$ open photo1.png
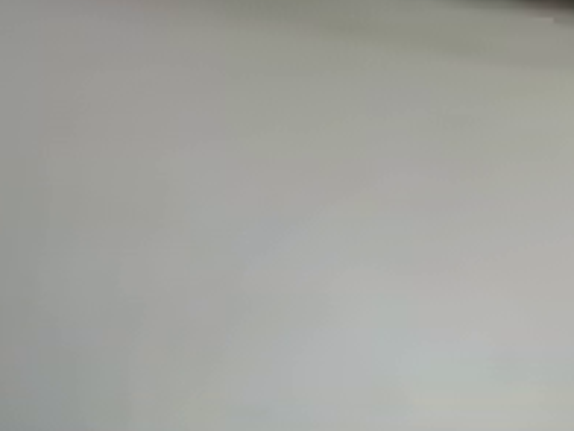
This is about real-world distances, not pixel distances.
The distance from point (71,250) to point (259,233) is 13.1 cm.
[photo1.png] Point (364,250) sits 73.0 cm from the camera.
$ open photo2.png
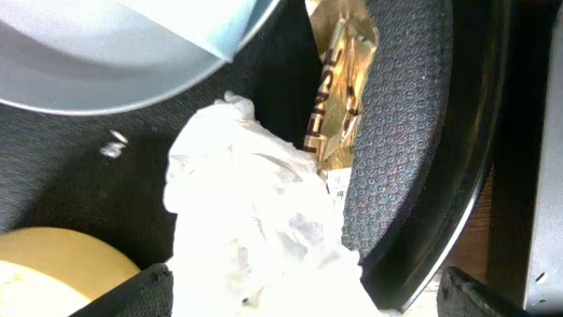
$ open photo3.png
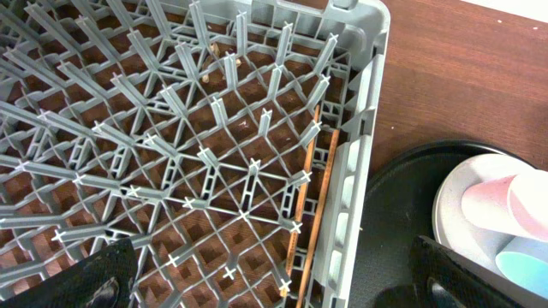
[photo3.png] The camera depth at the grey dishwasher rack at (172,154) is 34.6 cm.
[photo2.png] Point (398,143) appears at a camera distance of 15.8 cm.
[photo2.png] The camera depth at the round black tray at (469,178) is 14.6 cm.
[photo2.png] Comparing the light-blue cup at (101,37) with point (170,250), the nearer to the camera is the light-blue cup at (101,37).
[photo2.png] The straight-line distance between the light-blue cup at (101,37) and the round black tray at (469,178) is 16.8 cm.
